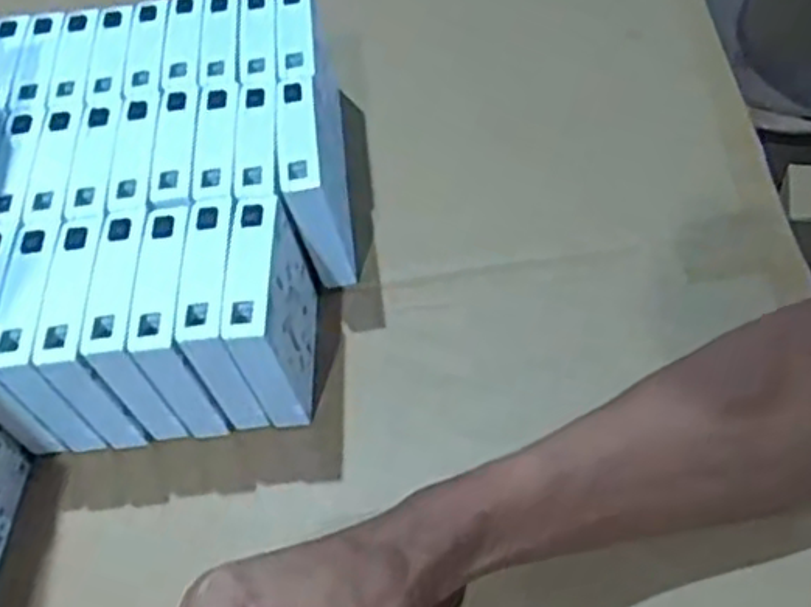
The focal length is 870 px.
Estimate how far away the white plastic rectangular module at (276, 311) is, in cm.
44.4
